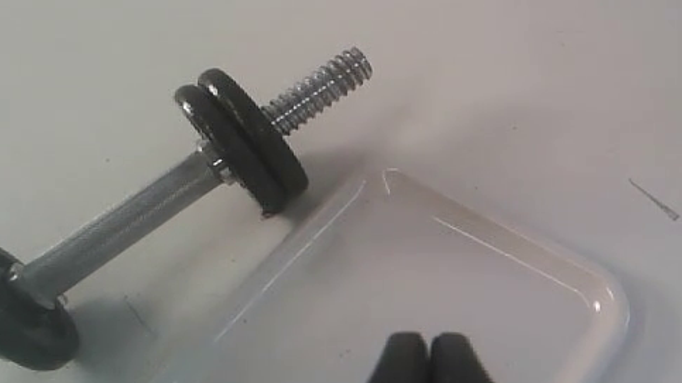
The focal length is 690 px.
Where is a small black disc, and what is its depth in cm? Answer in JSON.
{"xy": [201, 110], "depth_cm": 37.9}
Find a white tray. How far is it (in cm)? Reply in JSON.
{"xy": [393, 256], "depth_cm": 40.5}
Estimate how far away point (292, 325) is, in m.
0.39
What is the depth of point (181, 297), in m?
0.41
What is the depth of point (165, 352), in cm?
39.2
